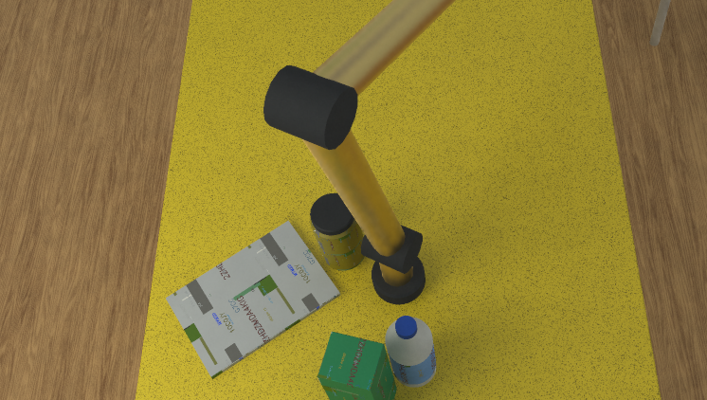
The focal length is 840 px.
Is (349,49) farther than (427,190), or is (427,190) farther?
(427,190)

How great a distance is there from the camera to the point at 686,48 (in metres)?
2.653

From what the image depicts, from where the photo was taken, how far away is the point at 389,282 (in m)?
1.335

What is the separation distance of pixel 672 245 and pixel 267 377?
1437mm

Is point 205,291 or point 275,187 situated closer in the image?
point 205,291

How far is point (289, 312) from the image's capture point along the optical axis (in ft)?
4.500

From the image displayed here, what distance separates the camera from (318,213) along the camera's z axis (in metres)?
1.301

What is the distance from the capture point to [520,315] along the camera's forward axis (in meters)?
1.328

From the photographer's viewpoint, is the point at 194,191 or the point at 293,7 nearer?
the point at 194,191

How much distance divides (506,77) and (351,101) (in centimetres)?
78.9

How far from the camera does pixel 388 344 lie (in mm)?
1200

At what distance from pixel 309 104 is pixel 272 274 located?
2.128 feet

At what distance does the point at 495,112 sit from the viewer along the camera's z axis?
1.522 metres

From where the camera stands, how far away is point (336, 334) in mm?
1136

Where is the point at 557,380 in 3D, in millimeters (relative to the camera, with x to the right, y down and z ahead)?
(306, 271, 1270)

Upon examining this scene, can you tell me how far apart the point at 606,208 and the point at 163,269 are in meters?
0.756

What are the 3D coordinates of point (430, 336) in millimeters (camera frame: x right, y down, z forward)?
(110, 193, 1201)

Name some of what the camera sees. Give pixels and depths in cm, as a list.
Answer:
- box (357, 377): 110.3 cm
- bottle (411, 351): 118.0 cm
- jar (336, 232): 128.8 cm
- book (251, 299): 139.2 cm
